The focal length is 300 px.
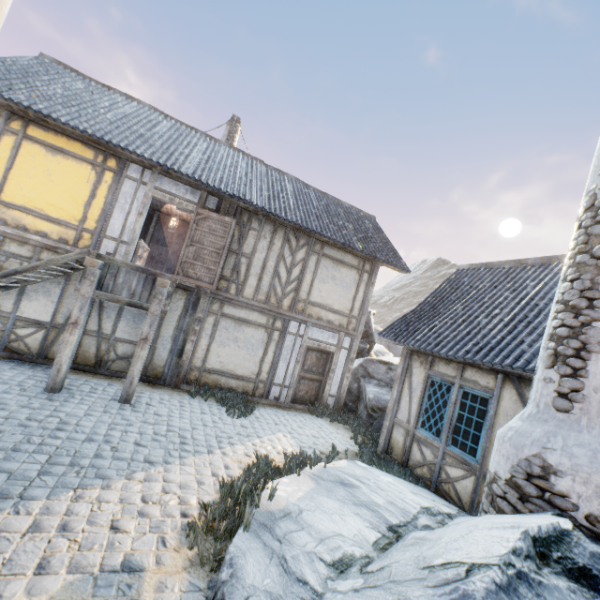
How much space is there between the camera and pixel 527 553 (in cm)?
227

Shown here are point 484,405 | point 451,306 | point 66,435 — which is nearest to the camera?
point 66,435

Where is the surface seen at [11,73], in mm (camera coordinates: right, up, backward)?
(-7549, 5928, -7855)

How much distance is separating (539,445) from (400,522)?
2.10 meters

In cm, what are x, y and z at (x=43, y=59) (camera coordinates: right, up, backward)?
(-819, 768, -958)

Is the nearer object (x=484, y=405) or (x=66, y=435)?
(x=66, y=435)

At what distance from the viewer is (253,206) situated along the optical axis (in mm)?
9016

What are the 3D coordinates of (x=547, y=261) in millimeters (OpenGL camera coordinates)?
(6176, 973, -7500)

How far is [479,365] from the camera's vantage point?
6148mm

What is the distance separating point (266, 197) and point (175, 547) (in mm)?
9051

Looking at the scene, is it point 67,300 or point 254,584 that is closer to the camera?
point 254,584

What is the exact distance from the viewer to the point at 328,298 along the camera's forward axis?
1068 cm

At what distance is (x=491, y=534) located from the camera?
2.57 meters

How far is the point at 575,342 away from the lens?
3.80 m

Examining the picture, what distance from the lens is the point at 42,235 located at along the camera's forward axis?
7.58 m

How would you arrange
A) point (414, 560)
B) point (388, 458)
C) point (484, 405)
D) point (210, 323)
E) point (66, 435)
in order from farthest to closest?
point (210, 323) > point (388, 458) > point (484, 405) > point (66, 435) > point (414, 560)

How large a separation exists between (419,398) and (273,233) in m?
6.46

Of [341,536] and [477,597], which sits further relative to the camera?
[341,536]

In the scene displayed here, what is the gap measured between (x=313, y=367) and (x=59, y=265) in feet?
26.2

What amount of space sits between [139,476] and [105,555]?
4.62 ft

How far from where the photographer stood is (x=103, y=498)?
3.73m

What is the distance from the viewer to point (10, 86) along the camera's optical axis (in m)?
7.21

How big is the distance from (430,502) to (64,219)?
10.5 m
